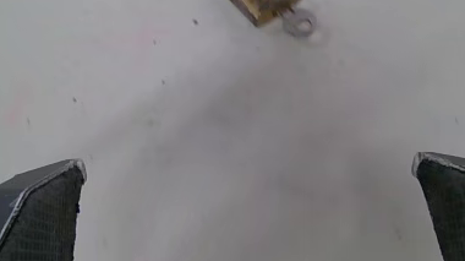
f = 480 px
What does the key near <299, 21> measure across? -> It measures about 14 mm.
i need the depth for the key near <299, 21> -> I'd estimate 180 mm.
